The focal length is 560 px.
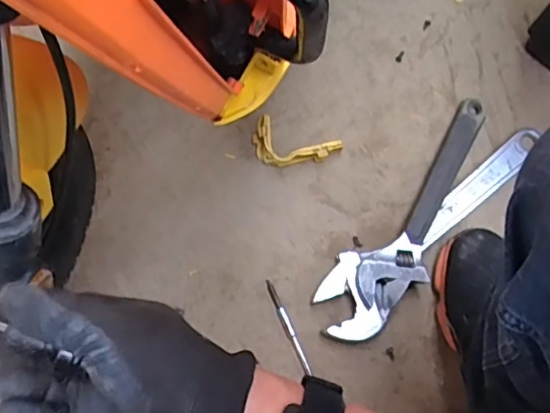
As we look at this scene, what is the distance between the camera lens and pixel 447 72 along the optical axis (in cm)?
73.1

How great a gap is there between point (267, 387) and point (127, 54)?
0.527ft

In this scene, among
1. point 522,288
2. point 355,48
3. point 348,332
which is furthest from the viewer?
point 355,48

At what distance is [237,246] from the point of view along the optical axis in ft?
2.168

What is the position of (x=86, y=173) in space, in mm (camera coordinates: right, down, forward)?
(-182, -32, 544)

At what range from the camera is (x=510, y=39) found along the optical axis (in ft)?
2.452

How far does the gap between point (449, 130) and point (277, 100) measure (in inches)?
8.61

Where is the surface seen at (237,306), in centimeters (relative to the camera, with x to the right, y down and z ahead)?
(-4.3, 11.4, 64.5)

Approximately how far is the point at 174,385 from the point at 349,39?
584 mm

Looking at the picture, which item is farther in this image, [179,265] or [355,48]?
[355,48]

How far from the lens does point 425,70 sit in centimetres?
73.1

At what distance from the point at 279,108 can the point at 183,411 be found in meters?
0.497

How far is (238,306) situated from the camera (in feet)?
2.114

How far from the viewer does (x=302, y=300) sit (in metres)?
0.648

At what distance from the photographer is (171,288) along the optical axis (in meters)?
0.646

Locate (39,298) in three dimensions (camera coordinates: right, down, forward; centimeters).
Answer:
(-11.6, 4.5, 27.7)

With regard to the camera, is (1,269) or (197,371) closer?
(197,371)

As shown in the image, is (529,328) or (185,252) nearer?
(529,328)

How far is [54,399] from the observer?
307 millimetres

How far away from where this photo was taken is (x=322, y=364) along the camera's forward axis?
62.7 cm

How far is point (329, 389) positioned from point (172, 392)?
7.6 centimetres

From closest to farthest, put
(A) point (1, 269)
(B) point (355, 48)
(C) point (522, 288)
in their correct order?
(C) point (522, 288) < (A) point (1, 269) < (B) point (355, 48)

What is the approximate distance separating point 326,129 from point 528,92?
268 millimetres
